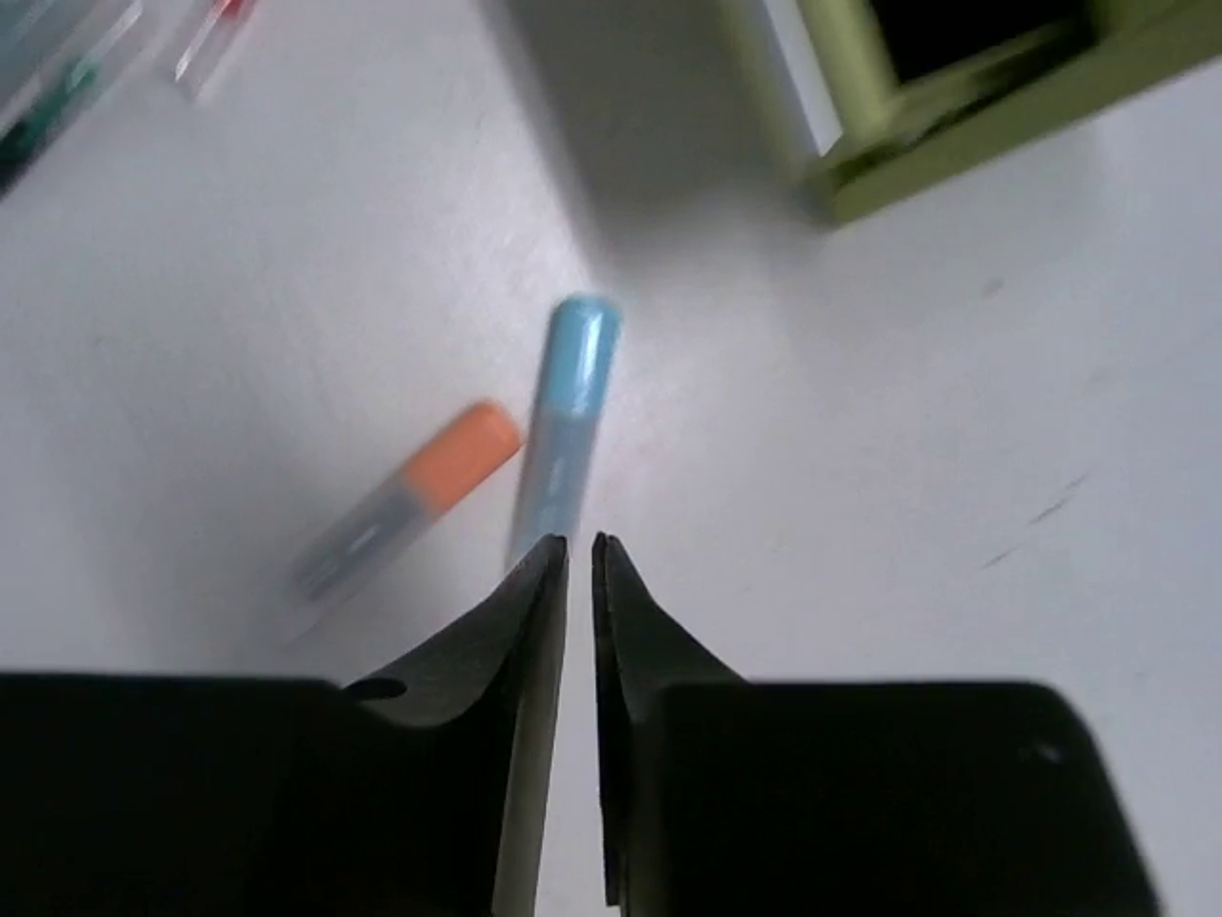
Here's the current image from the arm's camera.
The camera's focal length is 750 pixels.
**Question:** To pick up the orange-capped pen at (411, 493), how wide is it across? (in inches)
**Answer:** 1.0 inches

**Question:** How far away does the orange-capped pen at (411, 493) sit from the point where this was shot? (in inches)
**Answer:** 11.0 inches

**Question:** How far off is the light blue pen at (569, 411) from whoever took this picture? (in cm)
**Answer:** 28.7 centimetres

